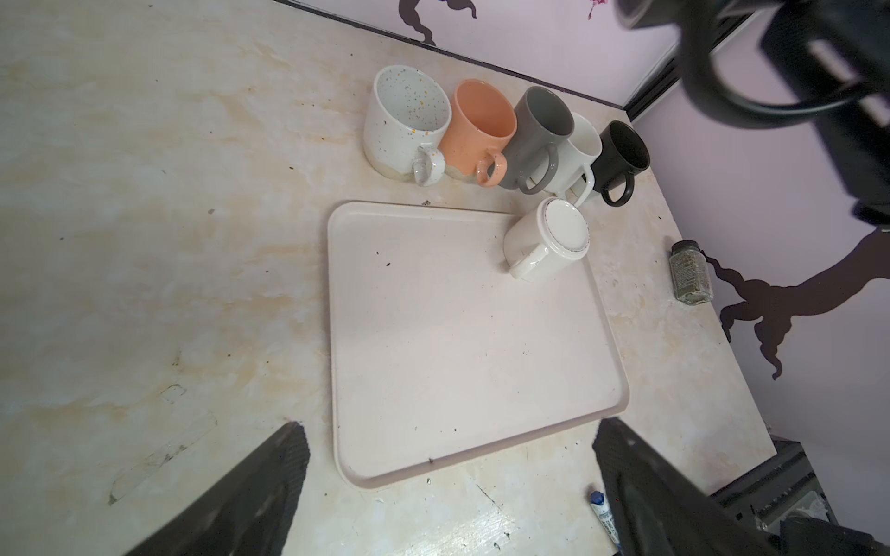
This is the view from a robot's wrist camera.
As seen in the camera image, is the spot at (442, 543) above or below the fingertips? below
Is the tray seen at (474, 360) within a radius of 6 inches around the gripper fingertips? no
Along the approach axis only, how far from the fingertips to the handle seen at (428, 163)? 11.4 inches
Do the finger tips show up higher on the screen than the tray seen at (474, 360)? no
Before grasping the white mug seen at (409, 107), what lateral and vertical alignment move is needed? left 1.9 inches, up 3.1 inches
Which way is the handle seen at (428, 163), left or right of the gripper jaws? left
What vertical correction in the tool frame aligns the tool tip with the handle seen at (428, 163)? up 1.1 inches
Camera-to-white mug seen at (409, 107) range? 15.6 inches
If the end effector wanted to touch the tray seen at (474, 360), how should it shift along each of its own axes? right 1.2 inches, down 6.5 inches, forward 8.4 inches
